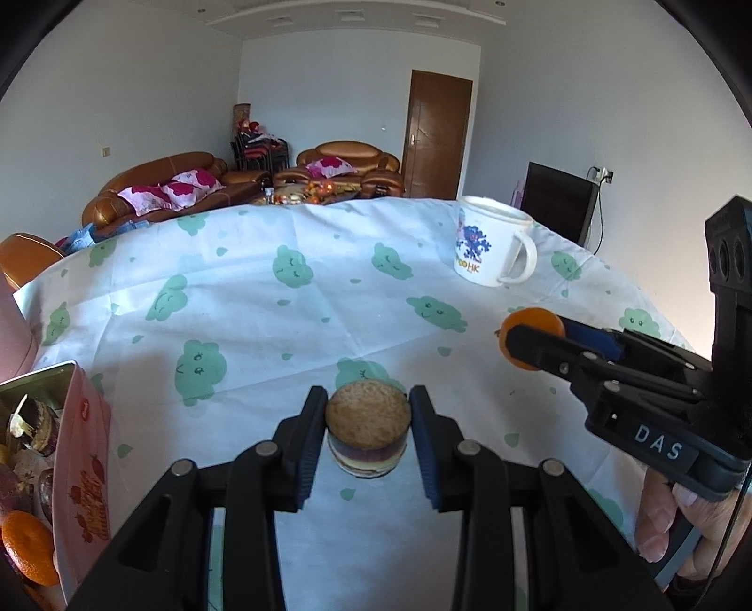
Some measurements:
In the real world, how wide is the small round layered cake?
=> 3.0 cm
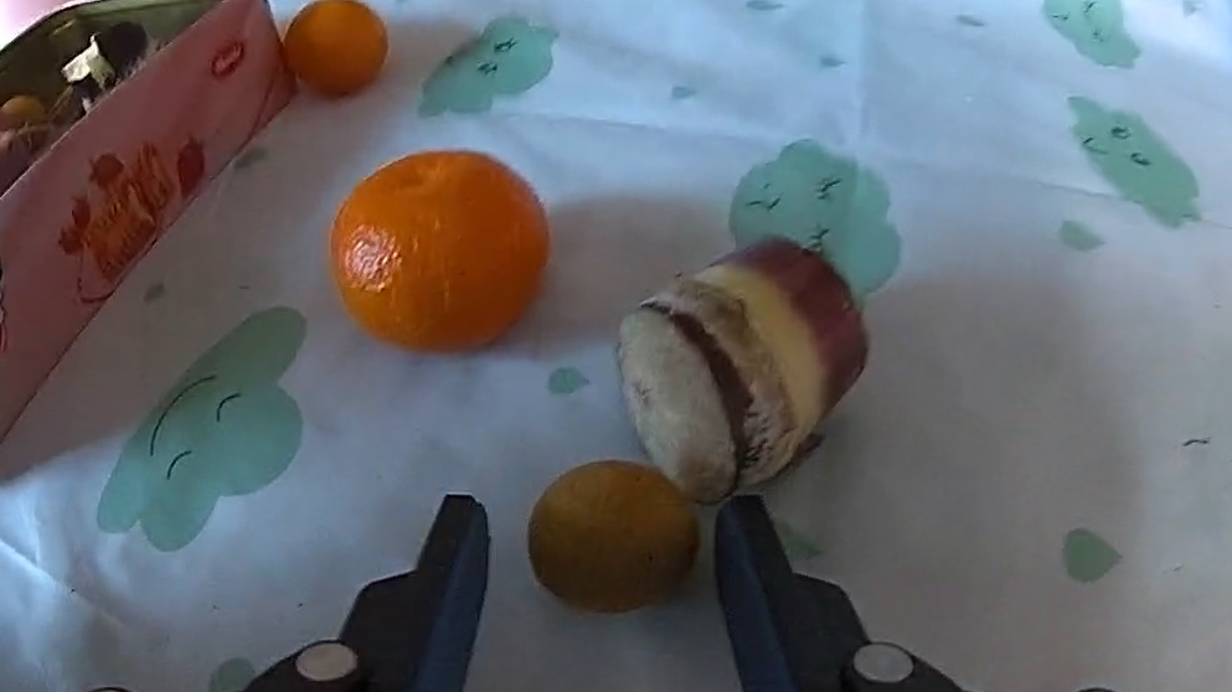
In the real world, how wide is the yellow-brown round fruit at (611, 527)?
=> 2.7 cm
